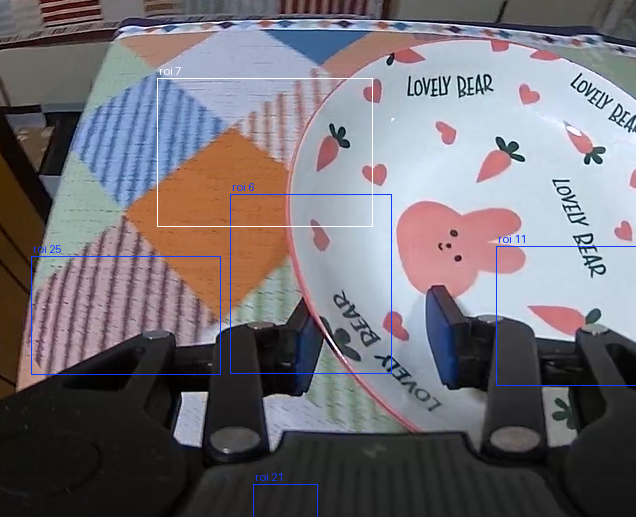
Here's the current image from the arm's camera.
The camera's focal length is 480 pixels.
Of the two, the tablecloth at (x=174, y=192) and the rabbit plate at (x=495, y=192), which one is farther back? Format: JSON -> {"estimate": "tablecloth"}
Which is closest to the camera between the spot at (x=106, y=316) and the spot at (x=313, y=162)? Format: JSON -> {"estimate": "spot at (x=313, y=162)"}
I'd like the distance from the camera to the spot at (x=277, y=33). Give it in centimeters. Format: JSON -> {"estimate_cm": 48.9}
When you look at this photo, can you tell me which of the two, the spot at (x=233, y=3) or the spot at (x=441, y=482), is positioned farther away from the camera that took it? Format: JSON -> {"estimate": "spot at (x=233, y=3)"}
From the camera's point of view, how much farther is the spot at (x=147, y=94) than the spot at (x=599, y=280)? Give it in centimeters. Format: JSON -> {"estimate_cm": 25.2}
